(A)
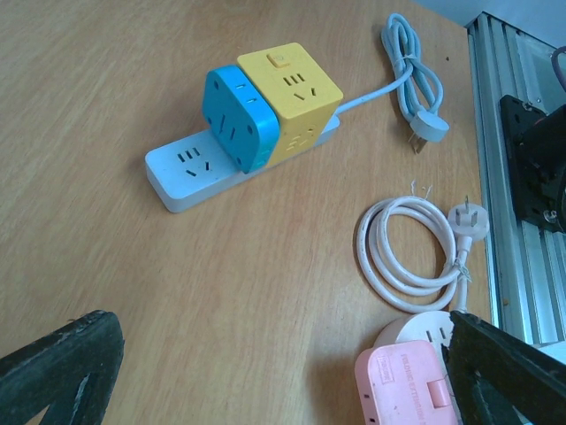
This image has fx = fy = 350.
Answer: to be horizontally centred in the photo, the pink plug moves left.
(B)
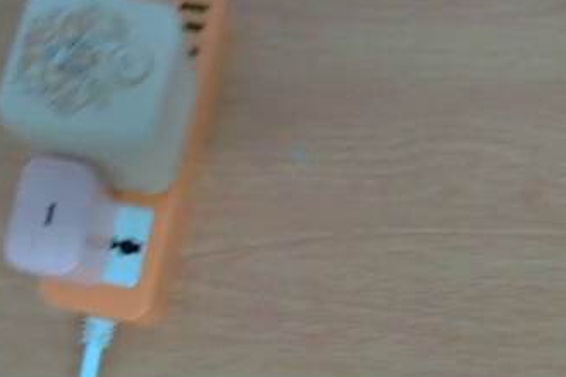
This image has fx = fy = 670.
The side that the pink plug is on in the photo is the left.
